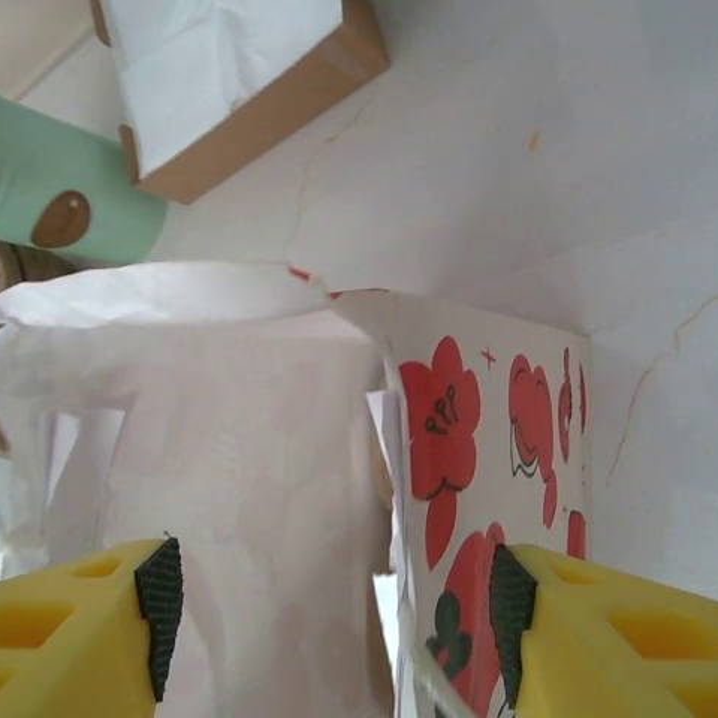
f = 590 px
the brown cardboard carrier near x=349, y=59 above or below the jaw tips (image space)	Above
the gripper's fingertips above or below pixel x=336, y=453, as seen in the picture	Below
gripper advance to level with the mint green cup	368 millimeters
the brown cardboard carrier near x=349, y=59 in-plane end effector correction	Right by 9 millimeters / up by 76 millimeters
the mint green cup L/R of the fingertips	Left
